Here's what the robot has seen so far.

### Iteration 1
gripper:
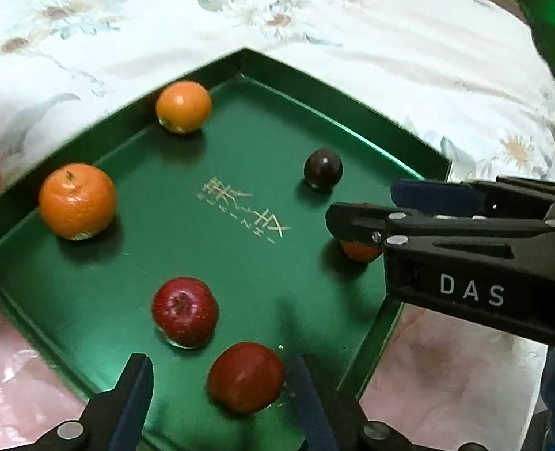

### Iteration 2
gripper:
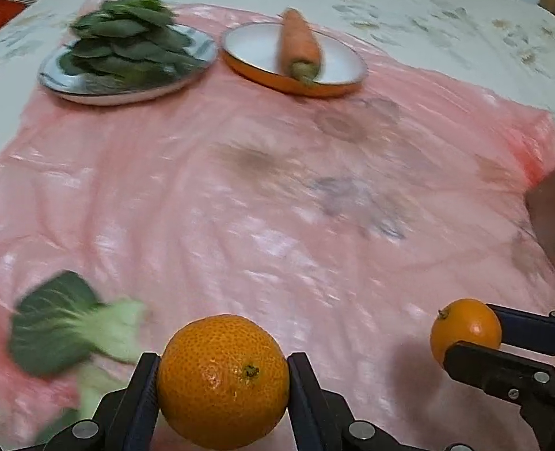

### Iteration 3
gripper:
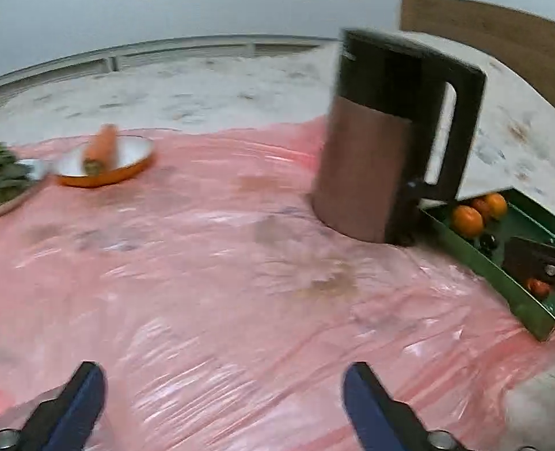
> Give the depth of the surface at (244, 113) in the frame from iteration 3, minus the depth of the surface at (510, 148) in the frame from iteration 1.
376 millimeters.
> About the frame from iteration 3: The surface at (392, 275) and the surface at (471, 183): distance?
351 millimeters.
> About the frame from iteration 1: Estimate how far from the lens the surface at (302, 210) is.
242 millimeters.
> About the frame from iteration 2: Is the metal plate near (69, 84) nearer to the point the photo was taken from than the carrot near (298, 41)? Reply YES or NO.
YES.
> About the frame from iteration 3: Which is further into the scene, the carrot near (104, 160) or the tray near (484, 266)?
The carrot.
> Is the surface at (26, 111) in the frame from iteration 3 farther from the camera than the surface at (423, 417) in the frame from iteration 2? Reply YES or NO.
YES.
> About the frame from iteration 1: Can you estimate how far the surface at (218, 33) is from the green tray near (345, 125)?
187 millimeters.
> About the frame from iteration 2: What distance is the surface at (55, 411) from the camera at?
134 millimeters.
